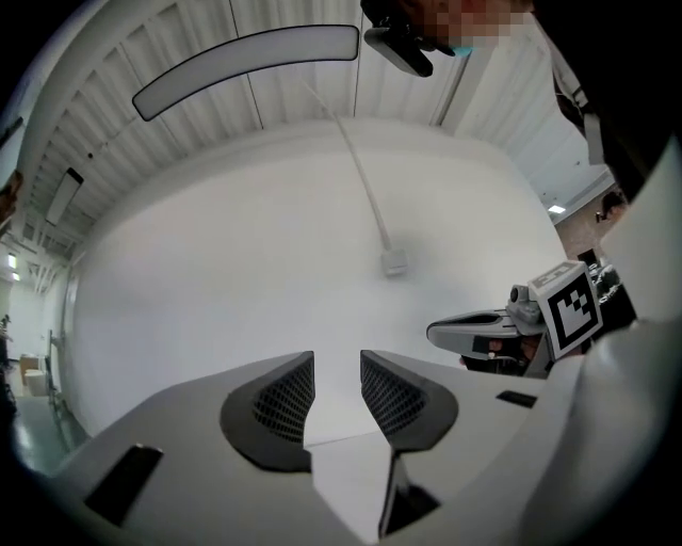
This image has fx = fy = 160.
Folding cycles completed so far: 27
**What is the depth value of the small white box at (x=393, y=261)? Answer in cm. Roughly is fine.**
53 centimetres or so.

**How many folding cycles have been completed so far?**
27 folding cycles have been completed so far.

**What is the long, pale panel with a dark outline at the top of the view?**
It looks like a ceiling light.

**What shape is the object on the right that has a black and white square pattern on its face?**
a cube

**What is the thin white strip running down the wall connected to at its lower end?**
a small white box

